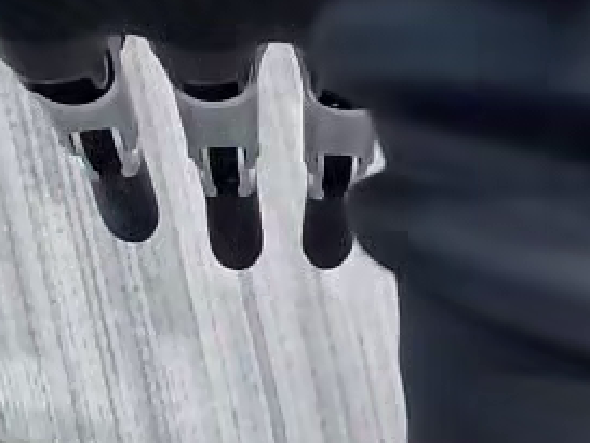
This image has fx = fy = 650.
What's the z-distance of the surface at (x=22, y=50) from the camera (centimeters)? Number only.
9.3
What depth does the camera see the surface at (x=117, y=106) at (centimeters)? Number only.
14.0
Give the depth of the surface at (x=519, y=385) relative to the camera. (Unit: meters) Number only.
0.056
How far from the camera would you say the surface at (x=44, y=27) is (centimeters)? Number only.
8.5
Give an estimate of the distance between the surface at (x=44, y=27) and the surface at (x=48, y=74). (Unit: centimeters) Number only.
1.9
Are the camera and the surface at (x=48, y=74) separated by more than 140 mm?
no
